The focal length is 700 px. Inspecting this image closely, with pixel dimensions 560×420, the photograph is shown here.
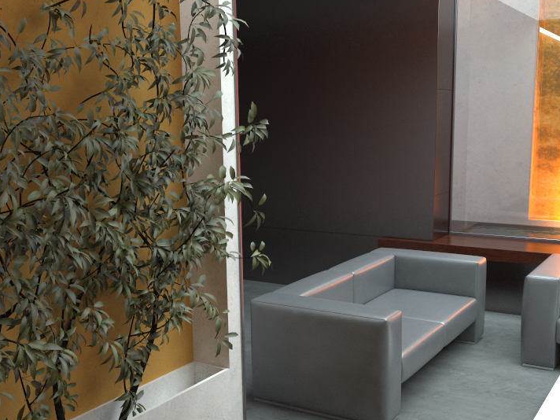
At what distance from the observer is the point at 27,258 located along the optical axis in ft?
7.96

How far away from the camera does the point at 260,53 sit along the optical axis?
23.6 ft

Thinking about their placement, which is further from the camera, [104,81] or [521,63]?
[521,63]

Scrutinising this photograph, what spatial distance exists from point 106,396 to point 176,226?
0.95m

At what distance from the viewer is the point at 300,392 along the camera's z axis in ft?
13.5

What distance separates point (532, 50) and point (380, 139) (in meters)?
1.55

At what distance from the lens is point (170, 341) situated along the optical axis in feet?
12.3

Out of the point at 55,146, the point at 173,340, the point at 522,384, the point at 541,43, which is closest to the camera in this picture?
the point at 55,146

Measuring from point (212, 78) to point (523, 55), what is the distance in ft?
12.3

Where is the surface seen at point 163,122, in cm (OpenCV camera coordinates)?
(-59, -45, 361)

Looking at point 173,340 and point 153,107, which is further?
point 173,340

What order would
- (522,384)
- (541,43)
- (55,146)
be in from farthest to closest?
(541,43) → (522,384) → (55,146)

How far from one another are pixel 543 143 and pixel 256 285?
10.4 ft

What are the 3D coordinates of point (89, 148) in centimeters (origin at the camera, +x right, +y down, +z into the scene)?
(-71, -23, 264)

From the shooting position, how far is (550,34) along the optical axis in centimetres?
615

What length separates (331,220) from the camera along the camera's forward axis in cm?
698

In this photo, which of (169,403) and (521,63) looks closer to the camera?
(169,403)

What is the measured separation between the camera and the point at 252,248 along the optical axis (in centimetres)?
359

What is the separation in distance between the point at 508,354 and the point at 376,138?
2.45 metres

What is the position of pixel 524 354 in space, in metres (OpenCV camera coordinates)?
(1.72, 1.01, 4.82)

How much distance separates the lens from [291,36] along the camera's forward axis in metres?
6.98

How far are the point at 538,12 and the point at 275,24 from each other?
2.48 metres

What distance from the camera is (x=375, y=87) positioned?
6569 millimetres
